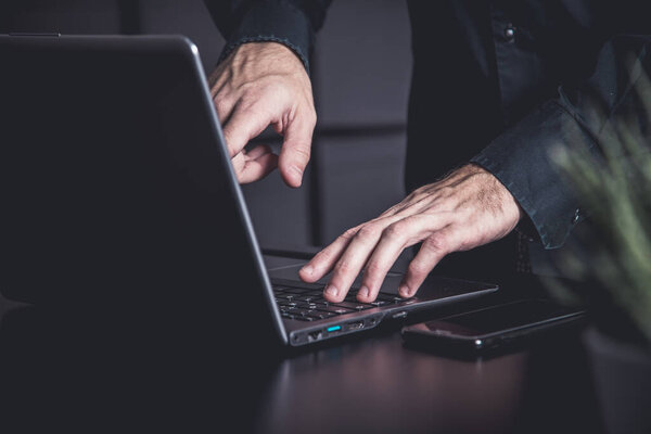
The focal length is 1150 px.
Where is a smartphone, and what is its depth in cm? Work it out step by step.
Position in the image: (494, 327)
Edges: (403, 337), (583, 314)
Size in the image = sqrt((583 - 403)**2 + (337 - 314)**2) = 181 px
Physical size ~ 12.7 cm
Depth = focal length * physical size / size in the image = 1150 * 12.7 / 181 = 80.7 cm
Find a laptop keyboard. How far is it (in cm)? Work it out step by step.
Position in the image: (321, 306)
Edges: (276, 302), (409, 300)
Size in the image = sqrt((409 - 276)**2 + (302 - 300)**2) = 133 px
Physical size ~ 10.0 cm
Depth = focal length * physical size / size in the image = 1150 * 10.0 / 133 = 86.5 cm
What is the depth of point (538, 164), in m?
0.999
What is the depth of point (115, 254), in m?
0.835
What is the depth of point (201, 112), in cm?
72.4
